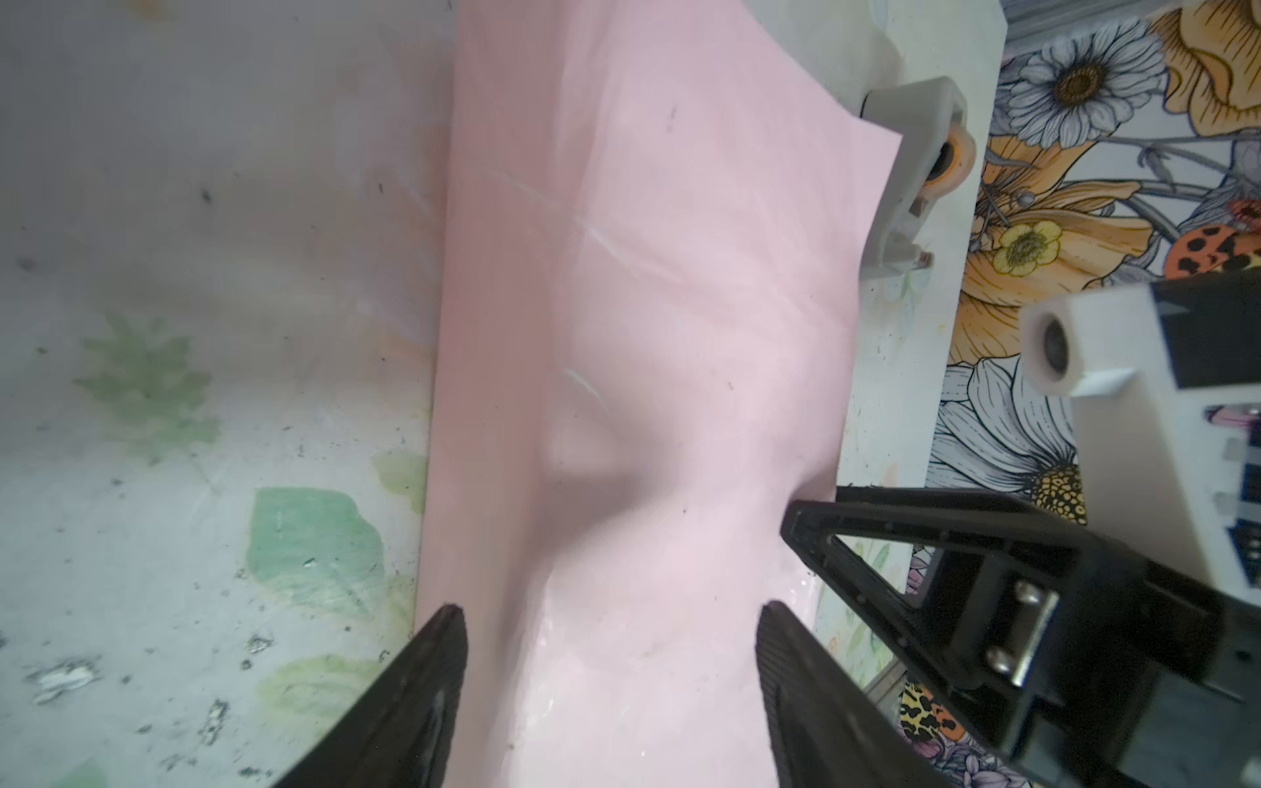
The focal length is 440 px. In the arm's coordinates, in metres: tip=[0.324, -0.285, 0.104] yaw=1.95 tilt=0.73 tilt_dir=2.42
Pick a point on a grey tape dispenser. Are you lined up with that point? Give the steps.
Grey tape dispenser: at (915, 170)
Going straight down, the gripper lands at: (554, 584)
Offset right in the image ≈ 0.294 m
Offset up in the image ≈ 0.147 m
Image right, in the arm's axes = (cos(yaw), sin(yaw)) = (cos(1.95), sin(1.95)) = (-0.370, 0.929)
Image up, in the arm's axes = (-sin(yaw), cos(yaw)) = (-0.929, -0.370)
Move = offset right × image right + offset up × image up = 0.294 × (-0.370, 0.929) + 0.147 × (-0.929, -0.370) = (-0.245, 0.219) m
Target = tip + move = (0.324, -0.285) + (-0.245, 0.219) = (0.079, -0.066) m
Distance to move = √((-0.245)² + 0.219²) = 0.329 m
Lined up (within 0.02 m)? 0.329 ≥ 0.02, so no
